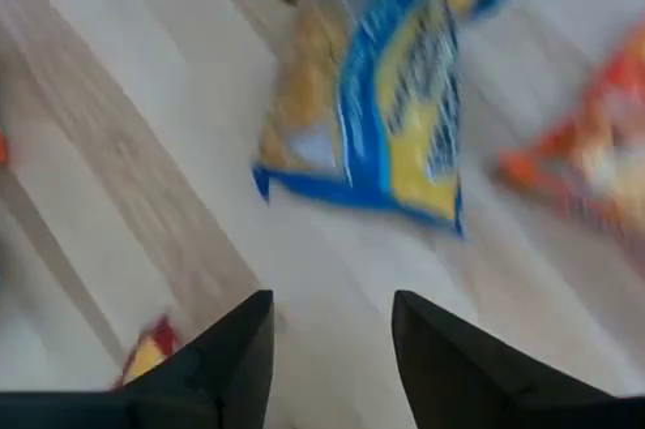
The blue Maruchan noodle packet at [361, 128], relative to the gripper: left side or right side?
It's right for the blue Maruchan noodle packet at [361, 128].
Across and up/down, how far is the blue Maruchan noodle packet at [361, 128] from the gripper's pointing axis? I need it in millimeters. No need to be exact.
The alignment correction needed for the blue Maruchan noodle packet at [361, 128] in the end effector's frame is 20 millimetres right and 34 millimetres up.
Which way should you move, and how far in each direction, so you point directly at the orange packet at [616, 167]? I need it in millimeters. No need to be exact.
It needs 136 millimetres right and 19 millimetres up.
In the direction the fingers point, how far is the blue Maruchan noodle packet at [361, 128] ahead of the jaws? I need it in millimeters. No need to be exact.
Still 109 millimetres.
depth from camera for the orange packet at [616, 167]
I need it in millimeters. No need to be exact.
The orange packet at [616, 167] sits about 191 millimetres away.
